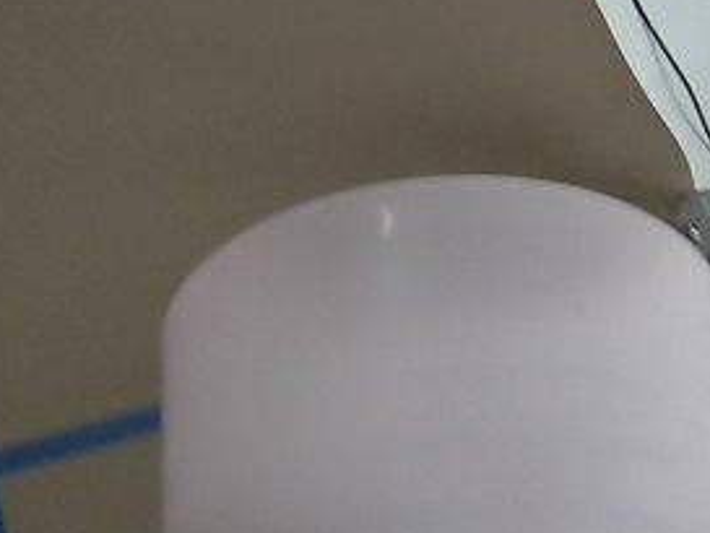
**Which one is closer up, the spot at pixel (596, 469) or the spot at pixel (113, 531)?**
the spot at pixel (596, 469)

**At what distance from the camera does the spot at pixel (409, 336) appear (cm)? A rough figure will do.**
~13 centimetres

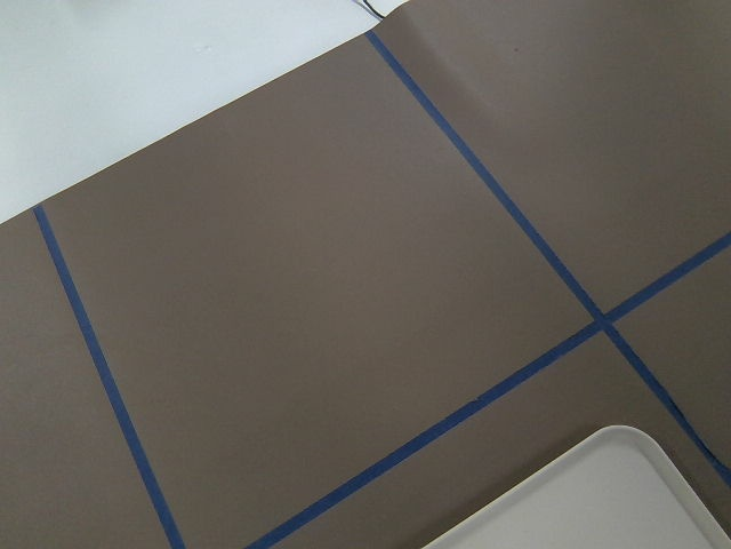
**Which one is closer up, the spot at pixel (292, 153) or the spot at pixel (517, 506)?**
the spot at pixel (517, 506)

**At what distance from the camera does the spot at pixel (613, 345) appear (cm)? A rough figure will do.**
~46 centimetres

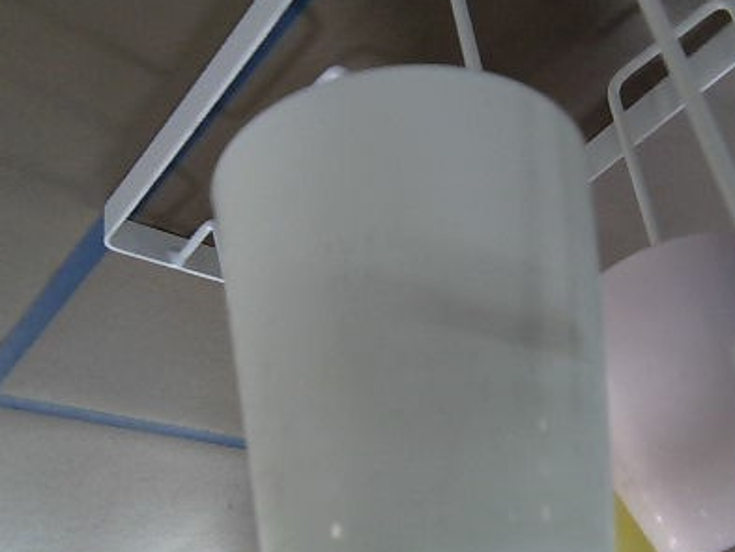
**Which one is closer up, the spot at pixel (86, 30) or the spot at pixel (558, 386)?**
the spot at pixel (558, 386)

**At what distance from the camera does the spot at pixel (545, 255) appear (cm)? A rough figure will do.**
~15 centimetres

